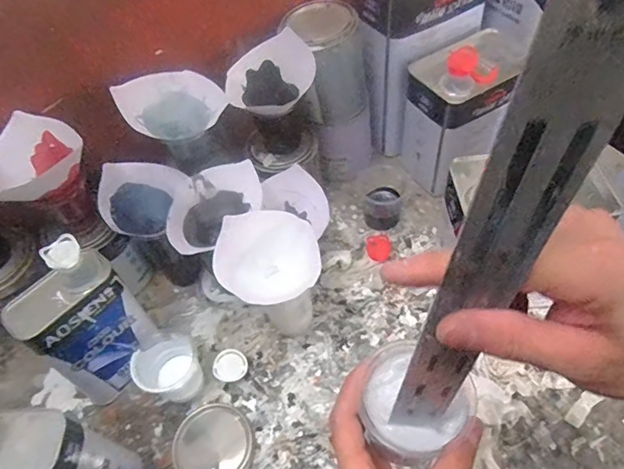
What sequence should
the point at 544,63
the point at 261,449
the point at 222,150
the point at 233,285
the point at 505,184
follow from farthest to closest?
1. the point at 222,150
2. the point at 261,449
3. the point at 233,285
4. the point at 505,184
5. the point at 544,63

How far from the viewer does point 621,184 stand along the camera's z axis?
0.632m

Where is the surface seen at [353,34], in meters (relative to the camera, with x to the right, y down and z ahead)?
(0.057, -0.270, 0.658)

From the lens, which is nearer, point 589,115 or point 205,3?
point 589,115

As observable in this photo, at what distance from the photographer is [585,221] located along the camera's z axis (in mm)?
202

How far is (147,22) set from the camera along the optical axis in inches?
23.39

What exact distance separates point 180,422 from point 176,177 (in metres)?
0.314

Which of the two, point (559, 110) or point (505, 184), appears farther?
point (505, 184)

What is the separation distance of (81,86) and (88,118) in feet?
0.135

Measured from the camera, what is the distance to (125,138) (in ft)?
2.114

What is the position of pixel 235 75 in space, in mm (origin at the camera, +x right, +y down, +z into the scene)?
(-100, -208, 640)

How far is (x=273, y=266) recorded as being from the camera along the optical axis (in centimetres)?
53.3

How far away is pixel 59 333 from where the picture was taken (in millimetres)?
511

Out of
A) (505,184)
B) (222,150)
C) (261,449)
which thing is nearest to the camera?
(505,184)

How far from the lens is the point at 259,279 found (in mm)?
527

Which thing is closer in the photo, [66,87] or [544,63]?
[544,63]

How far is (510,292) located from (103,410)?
587mm

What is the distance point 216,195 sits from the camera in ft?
2.039

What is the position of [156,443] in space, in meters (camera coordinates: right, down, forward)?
(-0.191, 0.256, 0.597)

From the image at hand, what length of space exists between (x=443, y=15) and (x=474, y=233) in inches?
23.52

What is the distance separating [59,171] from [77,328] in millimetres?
177

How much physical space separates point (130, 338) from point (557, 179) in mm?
560

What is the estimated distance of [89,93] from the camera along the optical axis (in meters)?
0.600
